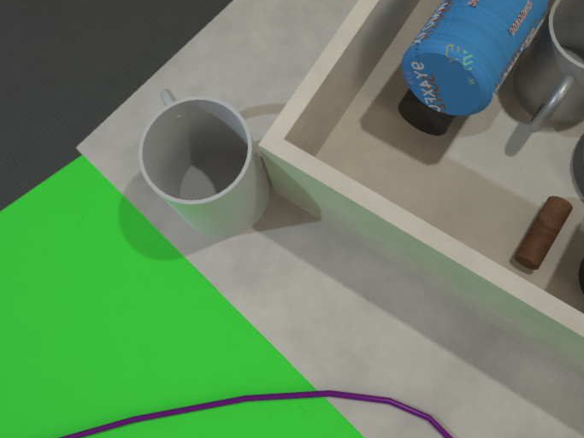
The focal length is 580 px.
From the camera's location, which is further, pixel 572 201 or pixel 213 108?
pixel 572 201

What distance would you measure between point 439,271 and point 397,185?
0.374ft

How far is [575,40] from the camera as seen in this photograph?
54.3cm

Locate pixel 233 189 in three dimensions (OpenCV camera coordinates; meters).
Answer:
(-0.043, -0.022, 0.437)

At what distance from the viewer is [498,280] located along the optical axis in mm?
394

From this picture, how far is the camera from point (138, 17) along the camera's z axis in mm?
1389

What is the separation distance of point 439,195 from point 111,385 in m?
0.339

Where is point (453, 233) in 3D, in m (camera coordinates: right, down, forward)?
(0.144, 0.013, 0.522)

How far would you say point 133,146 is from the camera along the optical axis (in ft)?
1.873

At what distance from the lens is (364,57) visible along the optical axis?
51.2 centimetres

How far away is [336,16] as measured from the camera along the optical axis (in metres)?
0.589

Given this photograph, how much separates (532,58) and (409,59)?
129 millimetres

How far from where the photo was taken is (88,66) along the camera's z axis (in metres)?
1.366

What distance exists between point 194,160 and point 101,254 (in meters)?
0.124

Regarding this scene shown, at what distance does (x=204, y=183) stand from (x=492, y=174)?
26.6cm

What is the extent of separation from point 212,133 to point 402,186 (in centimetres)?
17.9

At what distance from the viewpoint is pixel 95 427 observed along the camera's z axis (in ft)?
1.652

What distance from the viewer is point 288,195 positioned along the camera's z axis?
1.721 ft

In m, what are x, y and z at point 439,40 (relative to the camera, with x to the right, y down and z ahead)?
(0.106, -0.128, 0.419)
